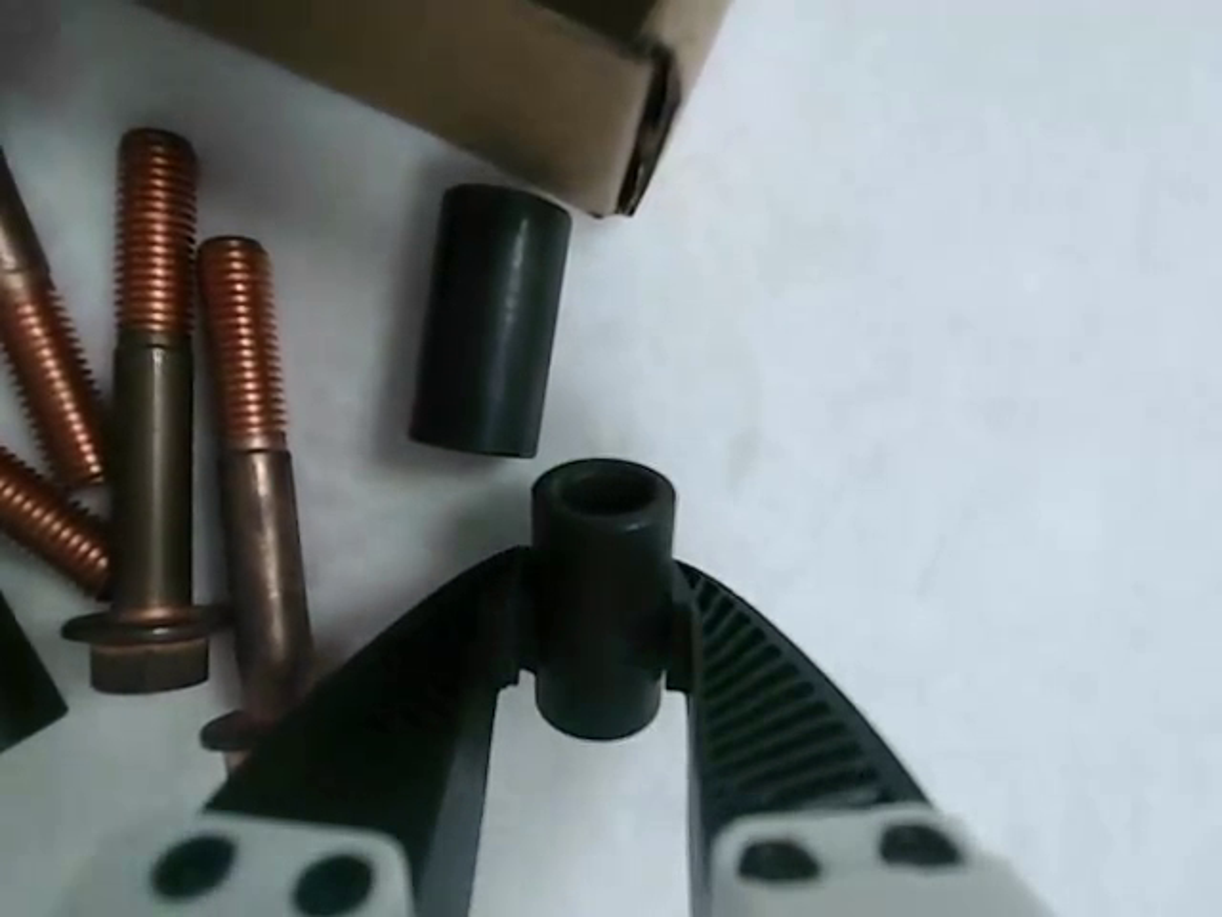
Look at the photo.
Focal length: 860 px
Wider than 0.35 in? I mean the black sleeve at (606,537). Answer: yes
